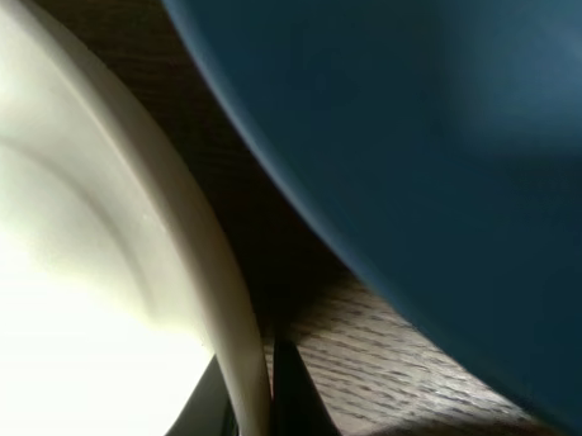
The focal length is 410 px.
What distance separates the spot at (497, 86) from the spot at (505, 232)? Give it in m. approximately 0.025 metres
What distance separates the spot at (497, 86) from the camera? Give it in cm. approximately 7.3 centimetres
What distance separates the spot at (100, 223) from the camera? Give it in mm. approximately 101 millimetres
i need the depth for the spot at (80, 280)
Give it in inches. approximately 4.2 inches
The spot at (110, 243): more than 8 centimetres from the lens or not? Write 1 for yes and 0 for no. 1
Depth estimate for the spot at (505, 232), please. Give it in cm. approximately 7.5 centimetres
